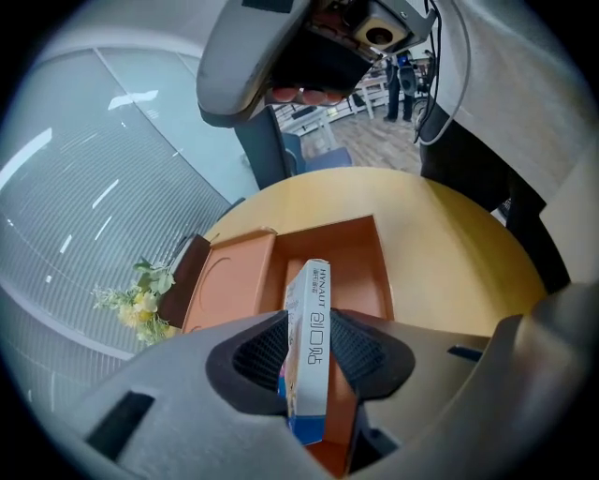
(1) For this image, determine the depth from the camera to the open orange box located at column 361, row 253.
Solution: 6.7 in
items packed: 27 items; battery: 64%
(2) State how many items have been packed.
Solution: 27 items
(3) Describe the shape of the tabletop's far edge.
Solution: The tabletop's far edge is curved.
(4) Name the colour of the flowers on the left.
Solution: The flowers are yellow and cream.
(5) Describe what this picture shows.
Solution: A gripper holds a small, narrow carton over an open orange box on a round wooden table, with flowers to the left and a chair behind.
